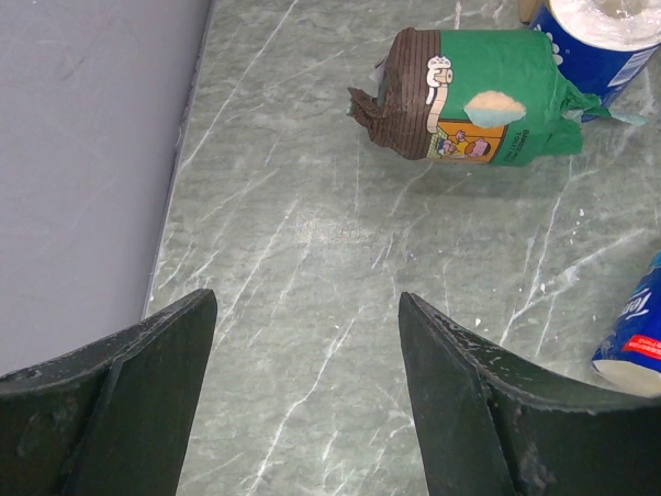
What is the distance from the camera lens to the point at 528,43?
0.345 m

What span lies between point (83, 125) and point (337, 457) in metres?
0.346

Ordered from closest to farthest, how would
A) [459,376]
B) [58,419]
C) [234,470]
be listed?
[58,419] < [459,376] < [234,470]

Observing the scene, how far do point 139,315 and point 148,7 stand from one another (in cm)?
30.5

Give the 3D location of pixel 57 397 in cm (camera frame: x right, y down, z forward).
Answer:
(-4.1, 2.2, 6.3)

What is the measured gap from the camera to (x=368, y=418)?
37.3cm

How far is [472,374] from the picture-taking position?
0.084 m

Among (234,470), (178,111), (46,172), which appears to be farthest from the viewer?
(178,111)

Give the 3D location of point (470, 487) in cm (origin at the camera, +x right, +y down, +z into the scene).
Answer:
(2.8, 4.8, 8.5)

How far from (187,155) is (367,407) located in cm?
31.3

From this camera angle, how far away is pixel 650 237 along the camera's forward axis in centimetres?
39.4

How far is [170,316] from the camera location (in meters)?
0.114

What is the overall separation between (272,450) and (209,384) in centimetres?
8.2

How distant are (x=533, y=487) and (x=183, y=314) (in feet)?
0.302

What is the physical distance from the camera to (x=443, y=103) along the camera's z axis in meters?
0.342

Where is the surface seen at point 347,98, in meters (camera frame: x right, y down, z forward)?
(0.018, -0.160, 0.459)

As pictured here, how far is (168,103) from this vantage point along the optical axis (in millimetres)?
449

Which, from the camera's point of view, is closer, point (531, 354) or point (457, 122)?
point (457, 122)

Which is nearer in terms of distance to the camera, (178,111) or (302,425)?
(302,425)

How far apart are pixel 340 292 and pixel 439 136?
0.163 meters

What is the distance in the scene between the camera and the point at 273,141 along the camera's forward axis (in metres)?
0.452

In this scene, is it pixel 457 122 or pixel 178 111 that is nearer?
pixel 457 122

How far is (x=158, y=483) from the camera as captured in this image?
0.333ft
